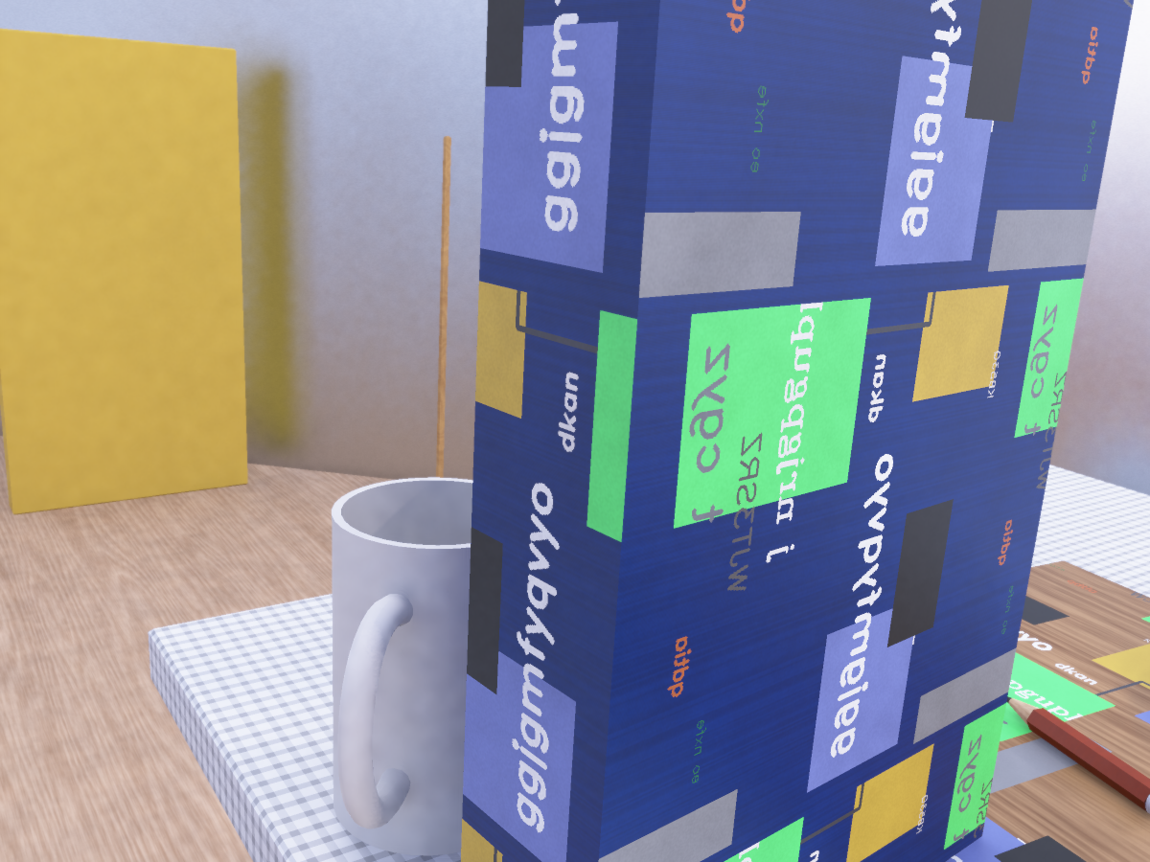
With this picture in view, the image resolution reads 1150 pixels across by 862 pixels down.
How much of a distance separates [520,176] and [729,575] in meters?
0.101

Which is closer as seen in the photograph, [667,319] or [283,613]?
[667,319]

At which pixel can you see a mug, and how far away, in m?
(410,666), 0.338 m

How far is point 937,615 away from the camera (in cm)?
31.7

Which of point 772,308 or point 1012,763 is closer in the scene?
point 772,308

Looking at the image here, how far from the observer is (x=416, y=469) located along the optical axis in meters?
2.938

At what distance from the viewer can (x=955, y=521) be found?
311 mm

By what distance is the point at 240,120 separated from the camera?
2.774 meters

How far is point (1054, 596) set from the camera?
23.18 inches

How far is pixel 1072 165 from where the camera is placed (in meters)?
0.305

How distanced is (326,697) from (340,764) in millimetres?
145

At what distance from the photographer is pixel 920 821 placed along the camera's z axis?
343mm

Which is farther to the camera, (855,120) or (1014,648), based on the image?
(1014,648)

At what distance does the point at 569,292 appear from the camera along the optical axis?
22.4 cm

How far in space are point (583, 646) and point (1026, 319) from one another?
166mm

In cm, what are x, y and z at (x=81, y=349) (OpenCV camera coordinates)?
(-115.4, -19.2, 253.8)

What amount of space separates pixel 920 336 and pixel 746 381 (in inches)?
2.60

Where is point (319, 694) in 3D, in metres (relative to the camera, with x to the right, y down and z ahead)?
(-0.106, 0.110, 0.451)
